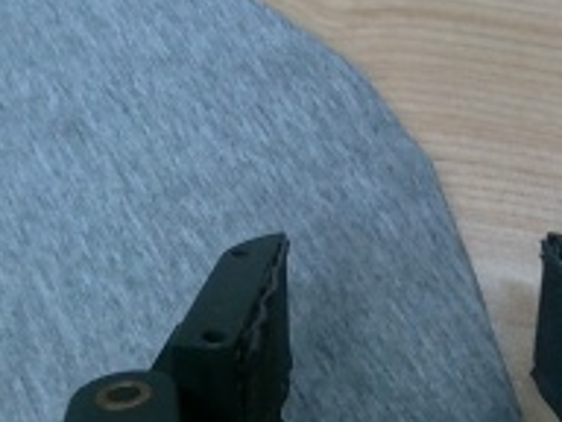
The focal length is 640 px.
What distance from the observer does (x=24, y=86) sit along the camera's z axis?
14.4 centimetres

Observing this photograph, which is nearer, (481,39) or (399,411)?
(399,411)

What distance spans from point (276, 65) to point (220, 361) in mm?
80

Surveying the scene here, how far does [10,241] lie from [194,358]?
0.077 metres

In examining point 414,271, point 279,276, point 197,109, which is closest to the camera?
point 279,276

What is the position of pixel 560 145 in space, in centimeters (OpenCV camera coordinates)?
(5.6, -1.3, 12.3)

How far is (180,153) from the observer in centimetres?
13.1

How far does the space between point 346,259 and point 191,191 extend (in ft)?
0.111

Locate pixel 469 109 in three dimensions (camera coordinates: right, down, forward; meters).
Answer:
(0.039, -0.021, 0.129)

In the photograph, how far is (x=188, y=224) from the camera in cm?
12.6

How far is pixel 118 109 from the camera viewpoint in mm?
138

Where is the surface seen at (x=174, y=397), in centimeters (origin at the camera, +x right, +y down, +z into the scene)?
(-1.1, 1.9, 6.6)

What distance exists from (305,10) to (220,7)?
1.9cm

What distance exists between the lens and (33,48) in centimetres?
14.6

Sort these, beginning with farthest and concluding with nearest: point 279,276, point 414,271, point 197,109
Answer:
1. point 197,109
2. point 414,271
3. point 279,276

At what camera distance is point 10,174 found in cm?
13.7

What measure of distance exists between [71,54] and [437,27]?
0.258 feet

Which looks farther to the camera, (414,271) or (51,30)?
(51,30)

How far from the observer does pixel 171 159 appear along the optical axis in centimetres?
13.1

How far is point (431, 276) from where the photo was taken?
11.3cm

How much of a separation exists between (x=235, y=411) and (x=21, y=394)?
6.7cm

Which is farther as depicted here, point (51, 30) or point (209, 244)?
point (51, 30)

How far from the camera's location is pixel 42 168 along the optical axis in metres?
0.136
